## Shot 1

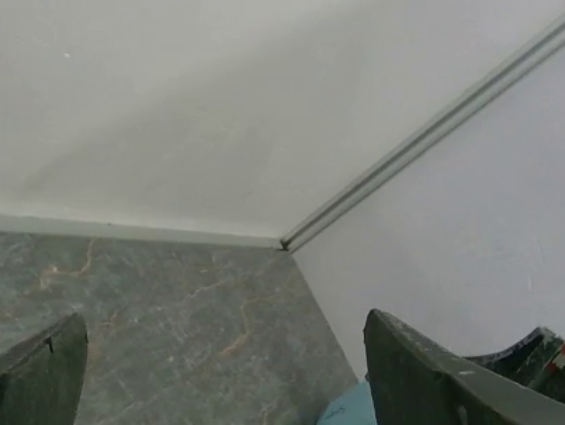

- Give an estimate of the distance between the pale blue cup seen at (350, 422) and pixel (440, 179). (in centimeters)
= 41.0
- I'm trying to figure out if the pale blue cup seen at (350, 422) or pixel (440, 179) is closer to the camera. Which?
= pale blue cup seen at (350, 422)
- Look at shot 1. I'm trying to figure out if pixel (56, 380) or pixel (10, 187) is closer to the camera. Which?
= pixel (56, 380)
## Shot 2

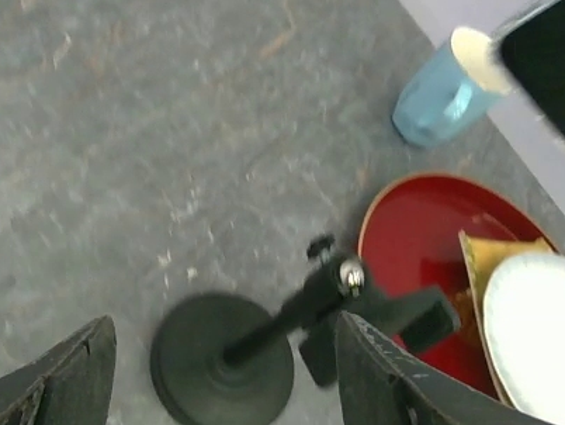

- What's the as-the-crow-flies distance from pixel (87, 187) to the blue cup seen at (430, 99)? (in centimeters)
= 36.0
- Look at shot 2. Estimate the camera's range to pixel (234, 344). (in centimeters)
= 38.4
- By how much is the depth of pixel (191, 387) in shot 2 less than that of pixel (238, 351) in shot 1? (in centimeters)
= 32.3
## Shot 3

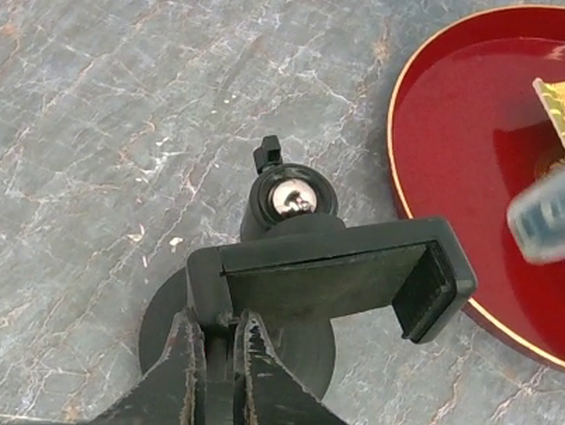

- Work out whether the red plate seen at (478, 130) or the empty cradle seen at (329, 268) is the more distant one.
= red plate
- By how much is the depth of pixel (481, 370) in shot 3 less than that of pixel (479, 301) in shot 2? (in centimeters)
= 17.3
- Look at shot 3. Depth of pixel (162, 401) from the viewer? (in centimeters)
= 8.5
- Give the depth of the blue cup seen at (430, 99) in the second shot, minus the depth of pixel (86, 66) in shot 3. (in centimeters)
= 19.5
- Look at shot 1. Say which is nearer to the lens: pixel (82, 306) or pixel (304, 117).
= pixel (82, 306)
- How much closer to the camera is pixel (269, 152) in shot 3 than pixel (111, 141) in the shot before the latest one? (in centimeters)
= 26.9
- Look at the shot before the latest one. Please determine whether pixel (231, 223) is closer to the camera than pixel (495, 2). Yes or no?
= yes
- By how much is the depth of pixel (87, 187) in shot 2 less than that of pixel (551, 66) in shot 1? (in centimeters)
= 39.1
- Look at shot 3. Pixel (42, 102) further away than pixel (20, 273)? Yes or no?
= yes
